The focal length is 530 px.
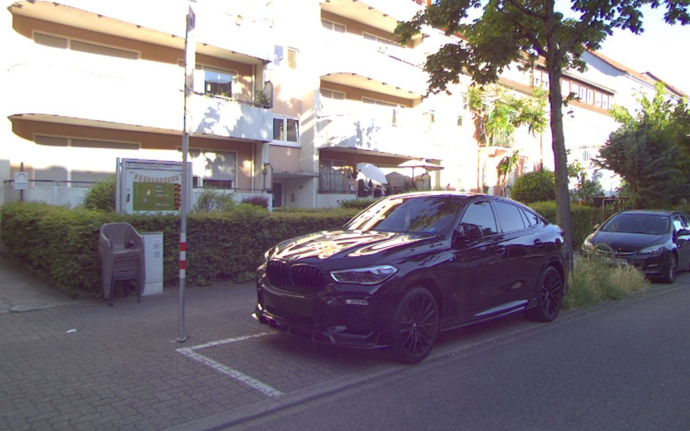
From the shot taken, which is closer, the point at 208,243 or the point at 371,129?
the point at 208,243

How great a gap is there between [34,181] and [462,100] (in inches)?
836

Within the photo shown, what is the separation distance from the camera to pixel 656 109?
87.8 ft

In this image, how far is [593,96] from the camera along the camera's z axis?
139 ft

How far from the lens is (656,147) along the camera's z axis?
1071 inches

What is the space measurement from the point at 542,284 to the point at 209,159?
1290 cm

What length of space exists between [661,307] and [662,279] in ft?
13.7

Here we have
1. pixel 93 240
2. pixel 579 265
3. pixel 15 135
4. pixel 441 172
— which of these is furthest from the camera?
pixel 441 172

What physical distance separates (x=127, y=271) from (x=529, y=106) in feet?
88.0

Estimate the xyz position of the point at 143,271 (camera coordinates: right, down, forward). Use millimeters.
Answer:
(-3059, 813, 7827)

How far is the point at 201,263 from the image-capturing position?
927 cm

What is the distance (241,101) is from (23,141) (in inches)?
286

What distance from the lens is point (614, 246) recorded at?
11.6m

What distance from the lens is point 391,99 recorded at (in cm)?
2421

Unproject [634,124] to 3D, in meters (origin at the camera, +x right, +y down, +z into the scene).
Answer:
(13.67, -4.15, 26.21)

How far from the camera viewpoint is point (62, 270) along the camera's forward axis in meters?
8.39

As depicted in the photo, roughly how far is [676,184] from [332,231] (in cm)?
2489

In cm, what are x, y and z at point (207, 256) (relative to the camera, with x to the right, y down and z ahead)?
(-248, 71, 938)

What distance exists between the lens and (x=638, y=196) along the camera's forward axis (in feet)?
82.7

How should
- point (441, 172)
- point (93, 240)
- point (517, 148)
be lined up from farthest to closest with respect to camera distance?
point (517, 148), point (441, 172), point (93, 240)

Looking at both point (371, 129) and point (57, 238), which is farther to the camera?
point (371, 129)

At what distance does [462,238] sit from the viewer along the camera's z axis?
19.2ft

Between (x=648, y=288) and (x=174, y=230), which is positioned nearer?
(x=174, y=230)
